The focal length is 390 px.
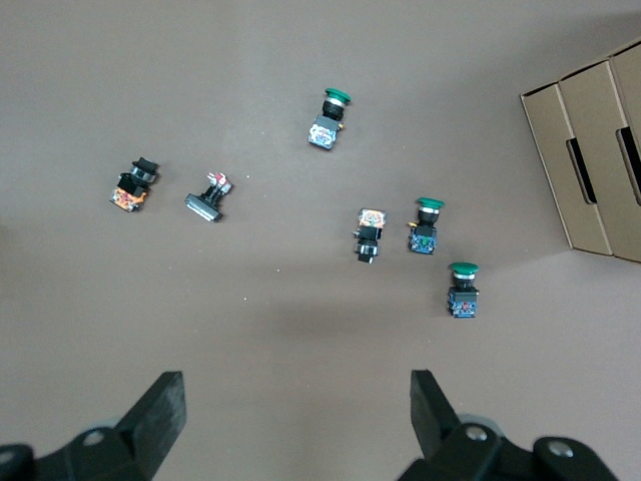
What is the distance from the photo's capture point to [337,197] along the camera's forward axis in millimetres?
576

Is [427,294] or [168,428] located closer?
[168,428]

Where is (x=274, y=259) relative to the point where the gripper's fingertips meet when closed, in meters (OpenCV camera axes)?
(-0.062, -0.034, 0.423)

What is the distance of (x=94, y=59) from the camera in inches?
21.67

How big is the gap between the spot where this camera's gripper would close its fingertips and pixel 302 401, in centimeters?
49.1

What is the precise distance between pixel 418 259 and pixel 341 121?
0.767 feet

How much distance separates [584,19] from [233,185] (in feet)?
1.820

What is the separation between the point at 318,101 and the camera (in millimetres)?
559

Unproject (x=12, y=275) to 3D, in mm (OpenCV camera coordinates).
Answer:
(-476, 51, 589)

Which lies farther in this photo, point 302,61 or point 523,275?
point 523,275

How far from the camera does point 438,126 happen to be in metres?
0.563

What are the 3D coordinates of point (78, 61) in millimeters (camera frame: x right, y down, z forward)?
(-351, -259, 551)

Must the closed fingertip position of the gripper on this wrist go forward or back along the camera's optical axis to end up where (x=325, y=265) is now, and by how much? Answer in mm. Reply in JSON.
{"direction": "forward", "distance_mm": 424}

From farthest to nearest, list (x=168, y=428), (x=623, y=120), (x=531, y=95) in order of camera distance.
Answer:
(x=531, y=95) → (x=623, y=120) → (x=168, y=428)

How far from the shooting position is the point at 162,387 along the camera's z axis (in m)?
0.133

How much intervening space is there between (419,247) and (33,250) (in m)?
0.581

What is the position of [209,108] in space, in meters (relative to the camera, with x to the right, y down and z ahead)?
(-0.164, -0.193, 0.559)

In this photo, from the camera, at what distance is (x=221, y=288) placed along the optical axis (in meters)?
0.592

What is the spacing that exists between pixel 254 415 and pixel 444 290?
359mm

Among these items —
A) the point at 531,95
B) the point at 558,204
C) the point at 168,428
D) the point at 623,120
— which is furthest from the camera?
the point at 558,204

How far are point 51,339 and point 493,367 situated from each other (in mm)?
696

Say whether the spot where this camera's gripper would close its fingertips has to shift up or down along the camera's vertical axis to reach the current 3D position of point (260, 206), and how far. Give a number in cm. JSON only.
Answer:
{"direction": "up", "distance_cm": 11.2}

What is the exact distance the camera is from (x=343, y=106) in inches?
21.21

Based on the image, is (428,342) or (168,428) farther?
(428,342)

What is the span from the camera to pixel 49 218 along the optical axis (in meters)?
0.578

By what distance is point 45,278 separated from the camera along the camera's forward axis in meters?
0.590

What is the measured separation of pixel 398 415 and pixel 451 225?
31.2 cm
